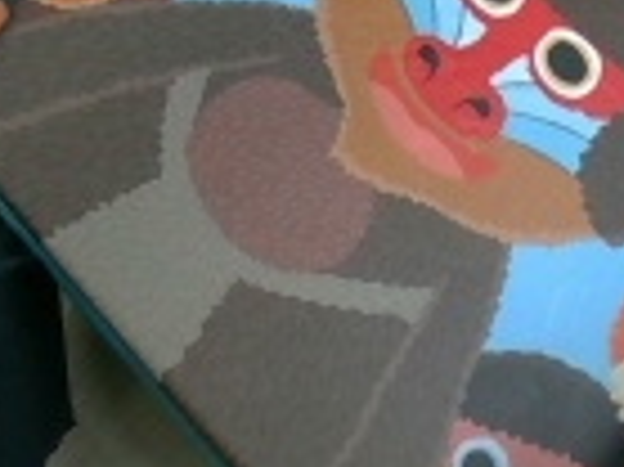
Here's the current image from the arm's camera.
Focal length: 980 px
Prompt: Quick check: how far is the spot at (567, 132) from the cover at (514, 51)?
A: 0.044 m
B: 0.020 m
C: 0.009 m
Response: C: 0.009 m

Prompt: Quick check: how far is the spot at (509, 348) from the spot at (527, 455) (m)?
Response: 0.009 m.

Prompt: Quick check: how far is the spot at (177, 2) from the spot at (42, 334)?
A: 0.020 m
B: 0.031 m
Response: B: 0.031 m

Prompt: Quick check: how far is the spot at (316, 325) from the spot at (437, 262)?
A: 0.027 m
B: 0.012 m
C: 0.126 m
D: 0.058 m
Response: B: 0.012 m

